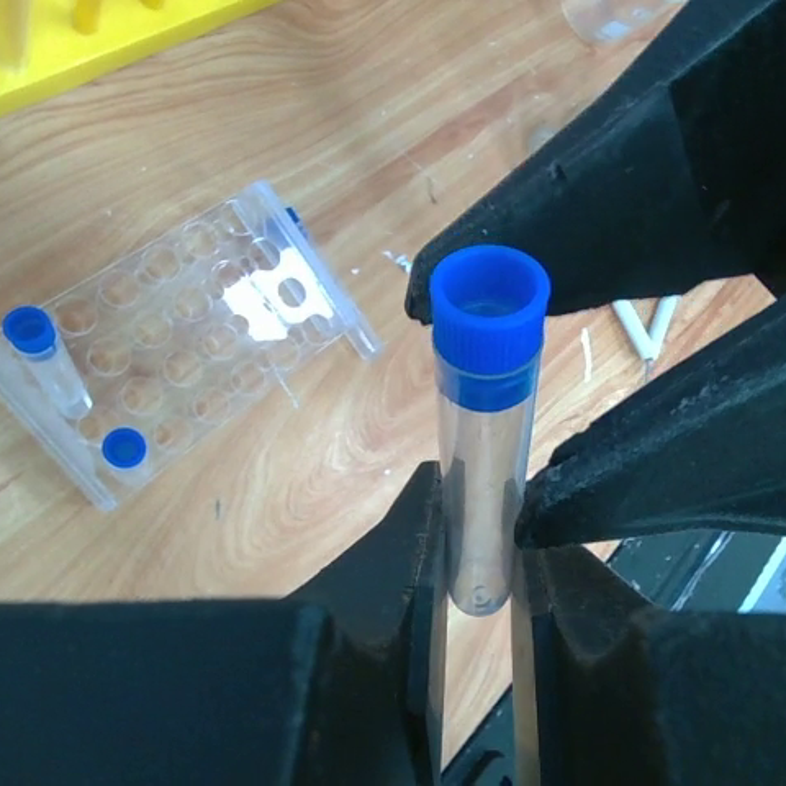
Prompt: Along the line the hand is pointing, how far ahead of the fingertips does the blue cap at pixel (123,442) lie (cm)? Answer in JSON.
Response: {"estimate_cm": 5.0}

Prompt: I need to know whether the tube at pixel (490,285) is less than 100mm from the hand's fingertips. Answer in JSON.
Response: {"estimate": true}

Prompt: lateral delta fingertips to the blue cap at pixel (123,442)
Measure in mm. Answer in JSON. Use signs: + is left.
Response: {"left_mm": 116}

